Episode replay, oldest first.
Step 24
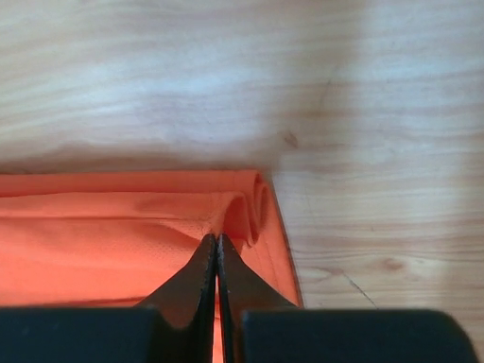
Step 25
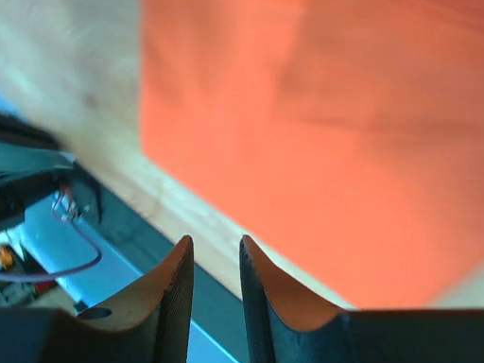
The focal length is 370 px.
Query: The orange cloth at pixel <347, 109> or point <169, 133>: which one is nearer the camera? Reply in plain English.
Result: The closer one is the orange cloth at pixel <347, 109>.
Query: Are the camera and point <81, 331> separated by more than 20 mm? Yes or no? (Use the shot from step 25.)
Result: Yes.
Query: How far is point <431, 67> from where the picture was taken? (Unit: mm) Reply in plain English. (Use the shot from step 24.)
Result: I'd estimate 134 mm.
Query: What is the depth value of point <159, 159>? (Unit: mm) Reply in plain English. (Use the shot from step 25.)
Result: Point <159, 159> sits about 321 mm away.
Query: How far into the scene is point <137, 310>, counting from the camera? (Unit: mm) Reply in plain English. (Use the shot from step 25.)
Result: Its depth is about 73 mm.
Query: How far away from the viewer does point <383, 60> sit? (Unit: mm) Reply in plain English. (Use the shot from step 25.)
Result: Somewhere near 166 mm.
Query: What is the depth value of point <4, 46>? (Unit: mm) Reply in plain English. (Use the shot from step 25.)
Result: It's roughly 402 mm from the lens.
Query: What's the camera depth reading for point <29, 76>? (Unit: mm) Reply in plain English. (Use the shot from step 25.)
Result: I'd say 403 mm.
